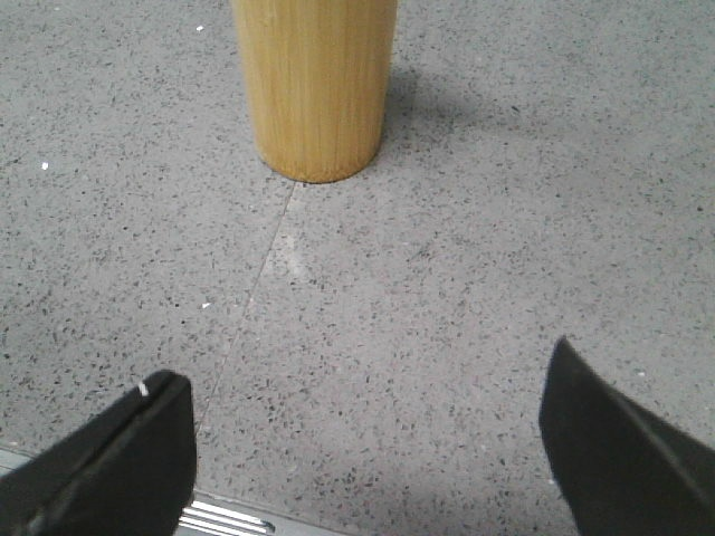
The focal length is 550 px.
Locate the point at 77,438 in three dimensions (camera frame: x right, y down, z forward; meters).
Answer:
(-0.043, 0.028, 0.086)

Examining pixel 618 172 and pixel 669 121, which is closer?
pixel 618 172

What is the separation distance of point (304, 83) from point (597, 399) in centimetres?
21.4

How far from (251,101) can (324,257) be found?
0.309 feet

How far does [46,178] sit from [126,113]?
0.213 feet

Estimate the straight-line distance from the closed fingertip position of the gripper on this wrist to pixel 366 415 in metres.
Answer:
0.146

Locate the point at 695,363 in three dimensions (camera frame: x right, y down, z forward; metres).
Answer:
(0.169, 0.054, 0.275)

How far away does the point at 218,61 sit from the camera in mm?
385

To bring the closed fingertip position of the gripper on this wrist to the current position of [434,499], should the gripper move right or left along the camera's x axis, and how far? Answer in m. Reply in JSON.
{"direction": "right", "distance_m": 0.031}

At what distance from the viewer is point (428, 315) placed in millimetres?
285

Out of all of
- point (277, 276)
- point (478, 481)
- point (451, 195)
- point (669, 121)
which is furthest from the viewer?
point (669, 121)

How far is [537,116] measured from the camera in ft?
1.201

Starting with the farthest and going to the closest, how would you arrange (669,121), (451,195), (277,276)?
(669,121) → (451,195) → (277,276)

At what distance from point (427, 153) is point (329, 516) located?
21.4 centimetres

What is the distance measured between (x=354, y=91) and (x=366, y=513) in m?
0.197

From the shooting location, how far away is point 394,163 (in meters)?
0.340

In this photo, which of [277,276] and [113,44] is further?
[113,44]

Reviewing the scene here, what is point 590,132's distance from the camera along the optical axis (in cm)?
36.0

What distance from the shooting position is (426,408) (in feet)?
0.850

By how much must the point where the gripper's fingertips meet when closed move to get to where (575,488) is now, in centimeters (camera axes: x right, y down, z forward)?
(3.7, 1.0, -1.7)

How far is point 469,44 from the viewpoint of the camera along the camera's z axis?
1.329 feet

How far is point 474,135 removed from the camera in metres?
0.355

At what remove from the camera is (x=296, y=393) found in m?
0.261

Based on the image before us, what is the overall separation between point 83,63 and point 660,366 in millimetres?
398

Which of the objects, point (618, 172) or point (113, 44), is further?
point (113, 44)

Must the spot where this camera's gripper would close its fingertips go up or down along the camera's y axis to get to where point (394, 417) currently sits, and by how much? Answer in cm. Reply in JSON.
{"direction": "down", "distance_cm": 4.3}

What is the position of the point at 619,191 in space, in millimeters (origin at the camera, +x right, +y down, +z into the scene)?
(160, -38, 333)
